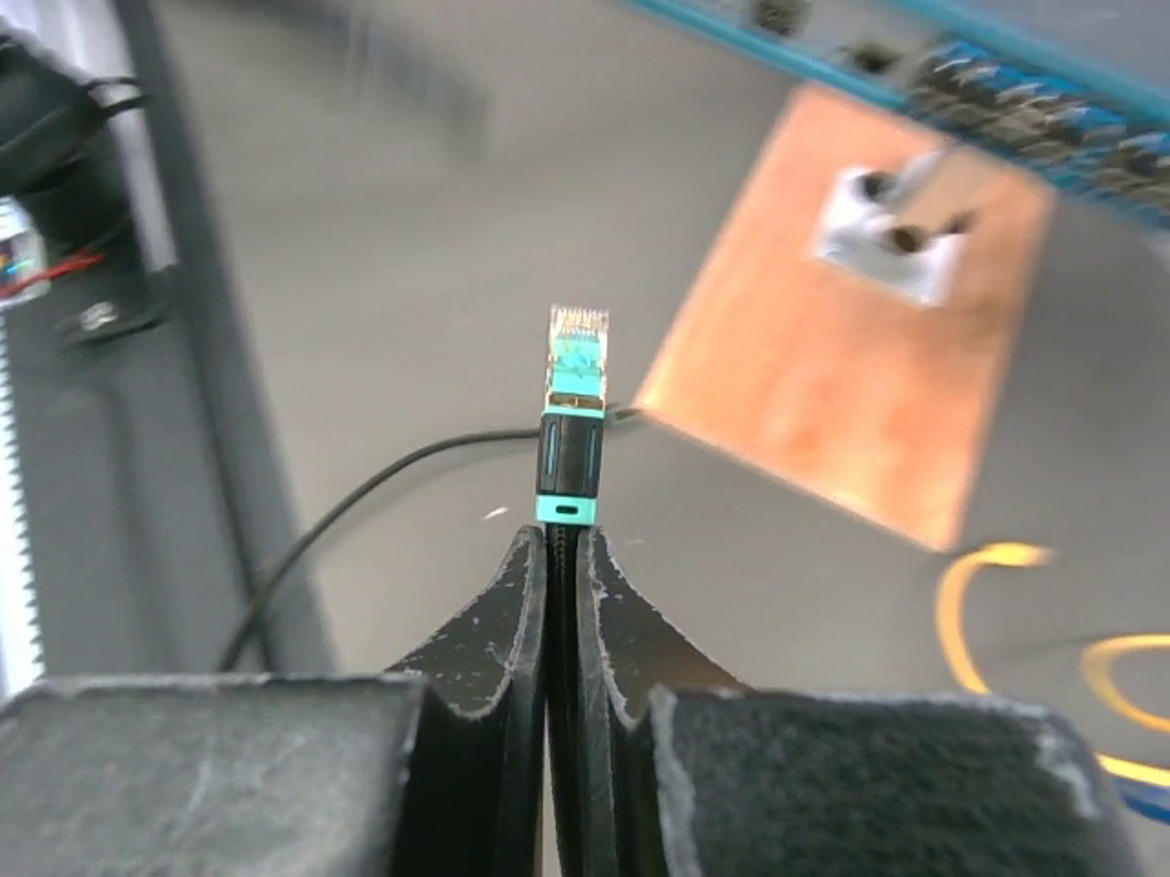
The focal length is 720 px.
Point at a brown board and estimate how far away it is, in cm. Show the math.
Position in the image: (834, 384)
Edge pixels: (717, 239), (1003, 374)
Apparent span = √((1003 − 717)² + (374 − 239)²) = 316 px
Actual span ≈ 22.7 cm
Distance from the camera = focal length × actual span / apparent span = 720 × 22.7 / 316 = 51.7 cm
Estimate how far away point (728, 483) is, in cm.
47.4
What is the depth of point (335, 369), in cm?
48.8
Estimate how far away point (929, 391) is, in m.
0.50
